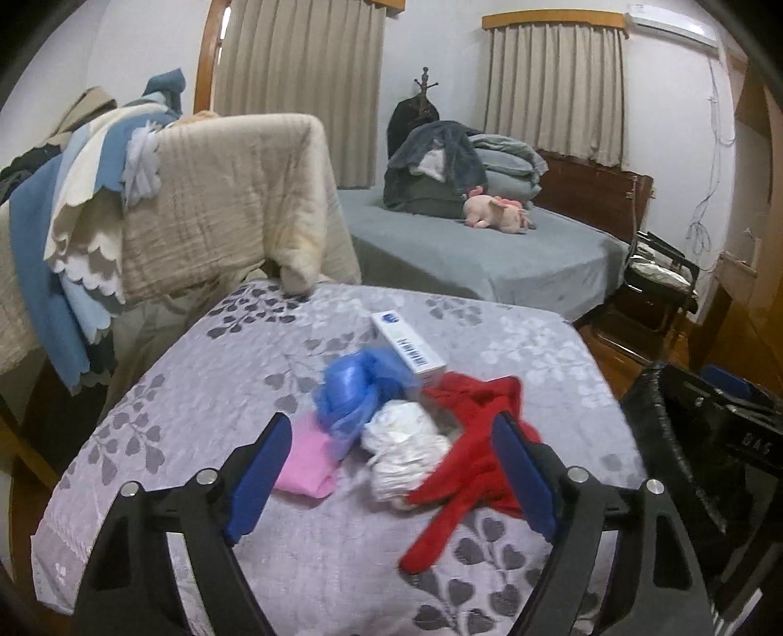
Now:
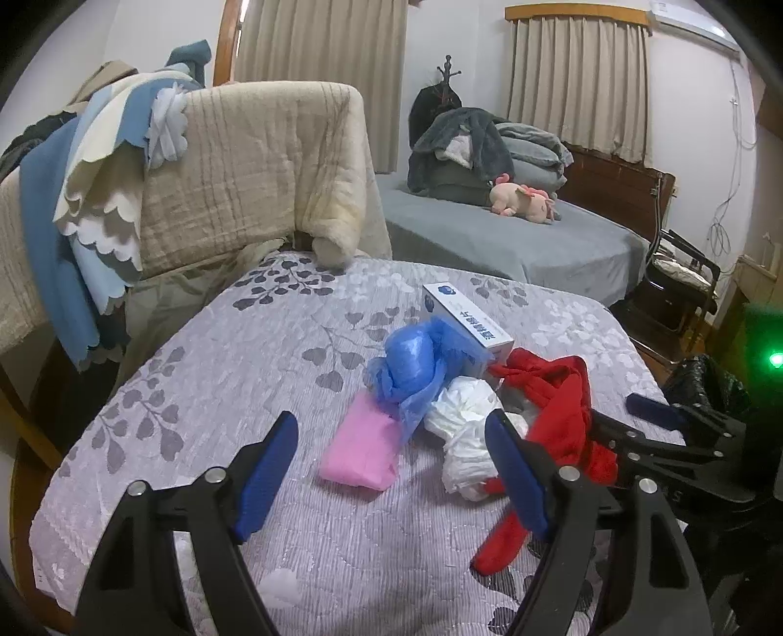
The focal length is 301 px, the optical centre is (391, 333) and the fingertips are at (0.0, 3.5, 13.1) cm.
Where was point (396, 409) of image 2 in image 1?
[330, 429]
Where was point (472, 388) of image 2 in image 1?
[400, 411]
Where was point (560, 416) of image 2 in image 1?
[481, 436]
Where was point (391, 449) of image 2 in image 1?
[328, 463]
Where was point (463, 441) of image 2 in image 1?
[386, 458]
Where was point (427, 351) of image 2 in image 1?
[358, 379]
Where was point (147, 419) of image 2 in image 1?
[134, 438]
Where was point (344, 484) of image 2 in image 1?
[291, 492]
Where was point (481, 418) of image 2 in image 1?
[408, 437]
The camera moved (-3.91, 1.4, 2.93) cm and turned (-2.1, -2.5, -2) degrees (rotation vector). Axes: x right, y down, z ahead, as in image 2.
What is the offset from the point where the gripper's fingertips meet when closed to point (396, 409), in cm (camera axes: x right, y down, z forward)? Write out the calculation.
Same point in image 1: (330, 429)
Lens distortion: small
Corrected for the turn = (330, 429) rotated by (2.1, 2.5, 2) degrees = (341, 414)
Shift in x = 341 − 396 = -55 px
Pixels from centre = 341 − 391 = -50 px
Depth = (focal length × move right − pixels from centre × move ahead) / shift = (301 × (-3.91) − (-50) × 2.93) / (-55) = (-1176.91 − (-146.5)) / (-55) = -1030.41 / (-55) = 18.7 cm
Right of the camera = (x − centre x) × depth / focal length = (396 − 391) × 18.7 / 301 = 0.3 cm
Down from the camera = (y − centre y) × depth / focal length = (409 − 333) × 18.7 / 301 = 4.7 cm
From the fingertips = (right, down, depth) − fingertips = (0.3, 4.7, 18.7) − (0.0, 3.5, 13.1) = (0.3, 1.2, 5.6) cm
Between the fingers? no
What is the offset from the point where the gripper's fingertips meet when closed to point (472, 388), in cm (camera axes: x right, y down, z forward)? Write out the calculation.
Same point in image 1: (400, 411)
Lens distortion: small
Corrected for the turn = (400, 411) rotated by (2.1, 2.5, 2) degrees = (411, 400)
Shift in x = 411 − 472 = -61 px
Pixels from centre = 411 − 391 = 20 px
Depth = (focal length × move right − pixels from centre × move ahead) / shift = (301 × (-3.91) − 20 × 2.93) / (-61) = (-1176.91 − 58.6) / (-61) = -1235.51 / (-61) = 20.3 cm
Right of the camera ≈ 5.7 cm
Down from the camera ≈ 3.9 cm
From the fingertips = (right, down, depth) − fingertips = (5.7, 3.9, 20.3) − (0.0, 3.5, 13.1) = (5.7, 0.4, 7.2) cm
Between the fingers? no
